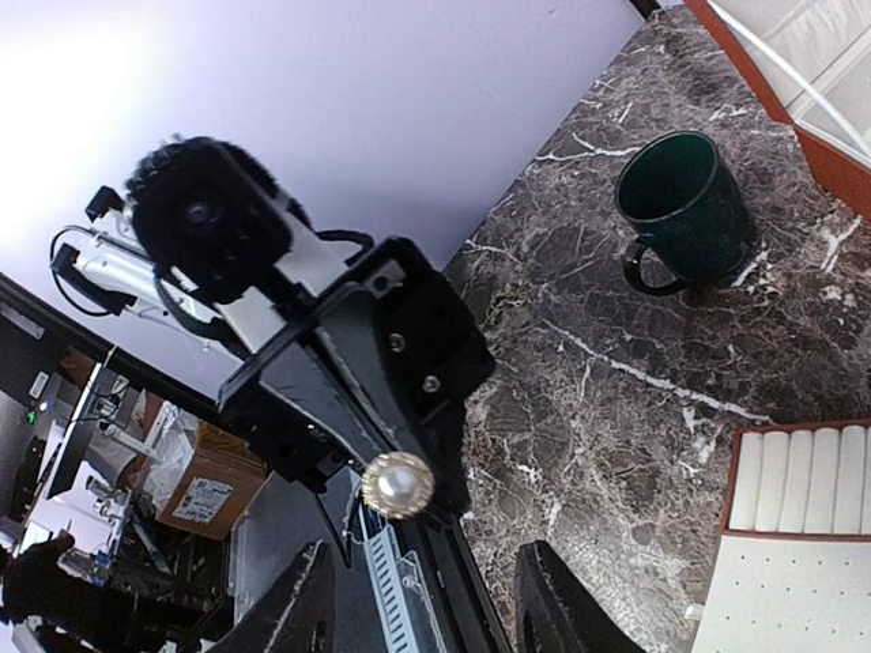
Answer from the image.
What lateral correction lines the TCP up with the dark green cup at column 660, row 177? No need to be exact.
19 cm right, roughly.

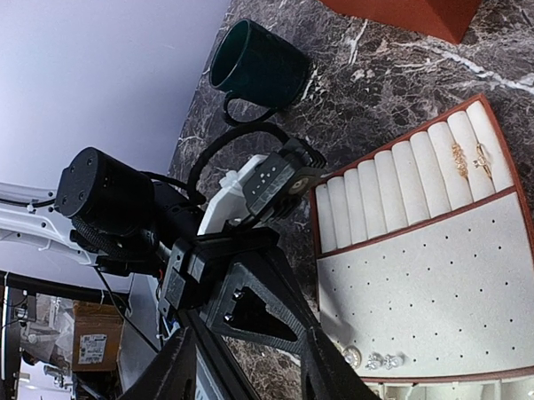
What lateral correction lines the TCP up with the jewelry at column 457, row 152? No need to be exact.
12 cm right, roughly.

